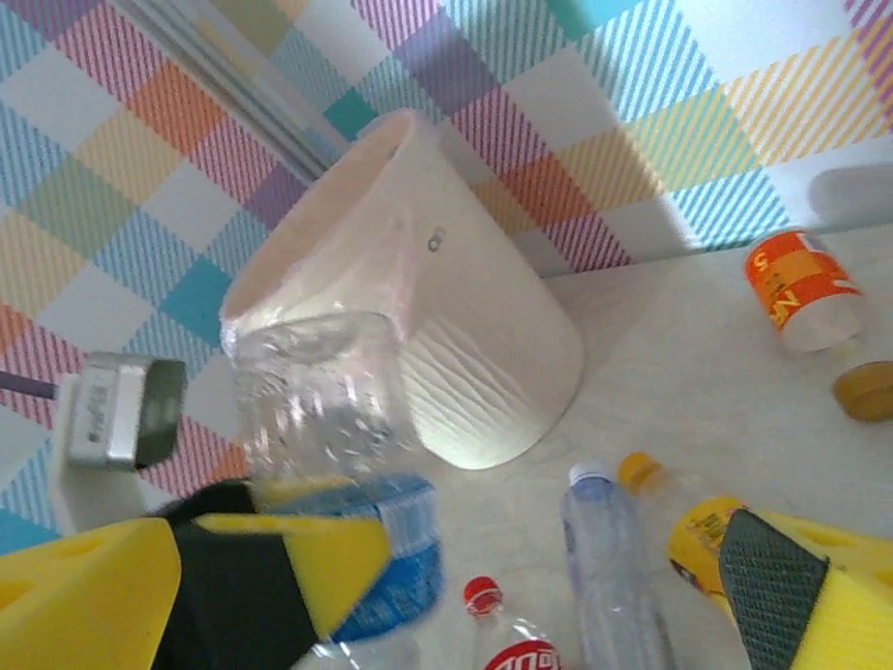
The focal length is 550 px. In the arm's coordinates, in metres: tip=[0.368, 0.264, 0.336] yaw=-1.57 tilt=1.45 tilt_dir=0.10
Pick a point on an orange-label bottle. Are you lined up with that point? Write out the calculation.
Orange-label bottle: pixel (803, 285)
Going straight down, the gripper lands: below the picture
Gap right in the picture: about 0.122 m
Gap up in the picture: about 0.285 m
Picture right, in the arm's axes = (cos(yaw), sin(yaw)) = (cos(-1.57), sin(-1.57)) = (0.001, -1.000)
Picture up, in the arm's axes = (-sin(yaw), cos(yaw)) = (1.000, 0.001)
Move = gap right * picture right + gap up * picture up = 0.122 * (0.001, -1.000) + 0.285 * (1.000, 0.001) = (0.285, -0.122) m
Goal = tip + move = (0.368, 0.264) + (0.285, -0.122) = (0.653, 0.142) m
Length of the move = sqrt(0.285^2 + (-0.122)^2) = 0.310 m
Lined up (within 0.02 m)? 0.310 >= 0.02, so no
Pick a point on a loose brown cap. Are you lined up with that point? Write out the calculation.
Loose brown cap: pixel (865, 391)
Going straight down, the gripper lands: below the picture
Gap right in the picture: about 0.107 m
Gap up in the picture: about 0.202 m
Picture right, in the arm's axes = (cos(yaw), sin(yaw)) = (cos(-1.57), sin(-1.57)) = (0.001, -1.000)
Picture up, in the arm's axes = (-sin(yaw), cos(yaw)) = (1.000, 0.001)
Move = gap right * picture right + gap up * picture up = 0.107 * (0.001, -1.000) + 0.202 * (1.000, 0.001) = (0.202, -0.107) m
Goal = tip + move = (0.368, 0.264) + (0.202, -0.107) = (0.570, 0.157) m
Length of the move = sqrt(0.202^2 + (-0.107)^2) = 0.229 m
Lined up (within 0.02 m)? 0.229 >= 0.02, so no
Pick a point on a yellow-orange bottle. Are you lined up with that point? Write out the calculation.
Yellow-orange bottle: pixel (705, 538)
Going straight down, the gripper lands: below the picture
Gap right in the picture: about -0.015 m
Gap up in the picture: about 0.144 m
Picture right, in the arm's axes = (cos(yaw), sin(yaw)) = (cos(-1.57), sin(-1.57)) = (0.001, -1.000)
Picture up, in the arm's axes = (-sin(yaw), cos(yaw)) = (1.000, 0.001)
Move = gap right * picture right + gap up * picture up = -0.015 * (0.001, -1.000) + 0.144 * (1.000, 0.001) = (0.144, 0.015) m
Goal = tip + move = (0.368, 0.264) + (0.144, 0.015) = (0.512, 0.279) m
Length of the move = sqrt(0.144^2 + 0.015^2) = 0.145 m
Lined up (within 0.02 m)? 0.145 >= 0.02, so no
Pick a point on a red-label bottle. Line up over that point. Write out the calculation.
Red-label bottle: pixel (489, 620)
Going straight down, the gripper lands: below the picture
Gap right in the picture: about -0.216 m
Gap up in the picture: about 0.183 m
Picture right, in the arm's axes = (cos(yaw), sin(yaw)) = (cos(-1.57), sin(-1.57)) = (0.001, -1.000)
Picture up, in the arm's axes = (-sin(yaw), cos(yaw)) = (1.000, 0.001)
Move = gap right * picture right + gap up * picture up = -0.216 * (0.001, -1.000) + 0.183 * (1.000, 0.001) = (0.183, 0.216) m
Goal = tip + move = (0.368, 0.264) + (0.183, 0.216) = (0.551, 0.480) m
Length of the move = sqrt(0.183^2 + 0.216^2) = 0.283 m
Lined up already (within 0.02 m)? 0.283 >= 0.02, so no
